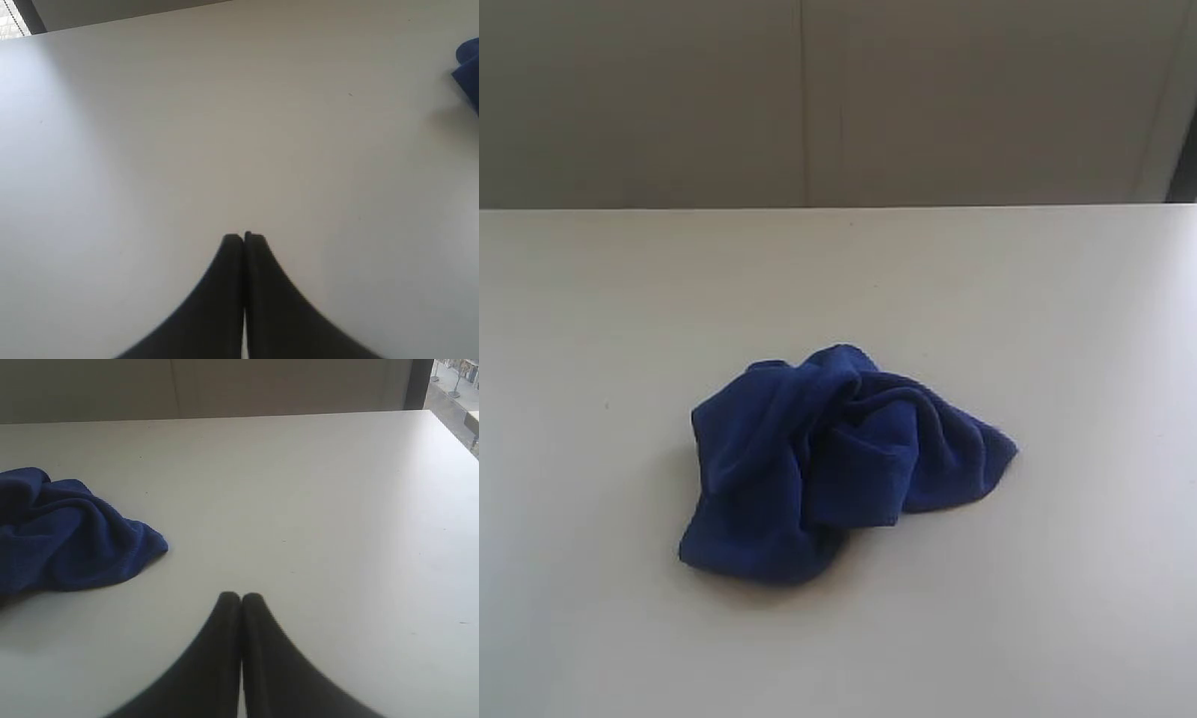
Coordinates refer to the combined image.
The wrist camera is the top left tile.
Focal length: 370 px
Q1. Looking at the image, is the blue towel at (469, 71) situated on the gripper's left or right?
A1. From the hand's current position, the blue towel at (469, 71) is to the right.

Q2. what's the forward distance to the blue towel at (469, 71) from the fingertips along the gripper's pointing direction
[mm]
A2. Measured along the approach axis, the fingertips are short of the blue towel at (469, 71) by 237mm.

